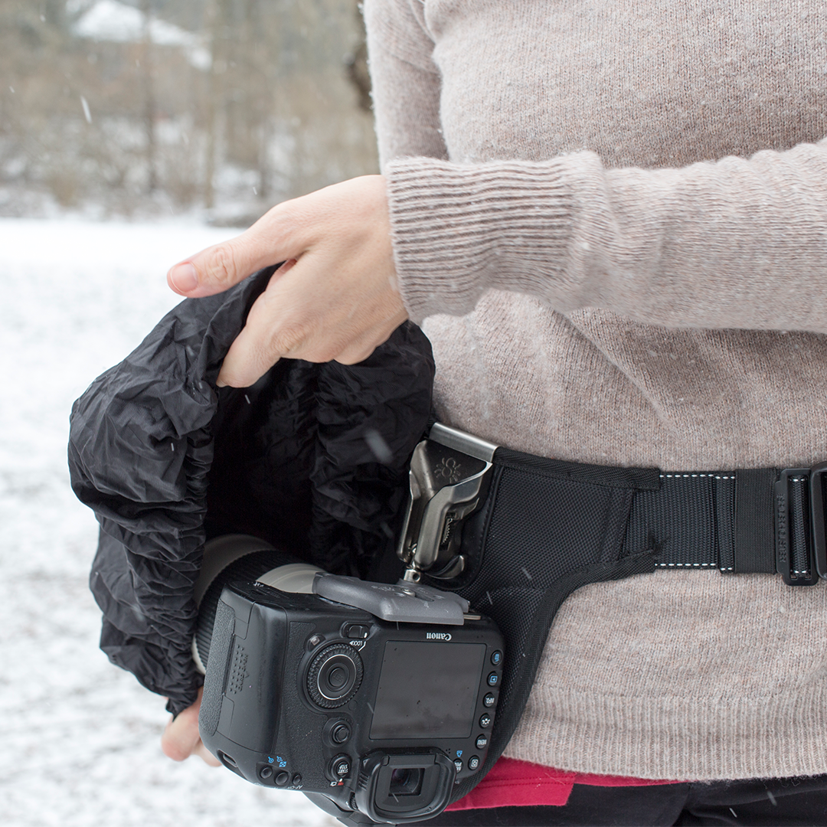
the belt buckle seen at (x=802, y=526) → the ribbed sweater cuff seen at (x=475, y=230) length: 22.5 cm
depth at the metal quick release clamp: 64.8 cm
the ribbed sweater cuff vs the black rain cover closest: the ribbed sweater cuff
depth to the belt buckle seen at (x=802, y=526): 58.7 cm
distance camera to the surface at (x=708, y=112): 59.3 cm
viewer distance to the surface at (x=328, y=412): 64.3 cm
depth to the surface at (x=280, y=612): 57.9 cm
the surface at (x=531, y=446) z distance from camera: 63.9 cm
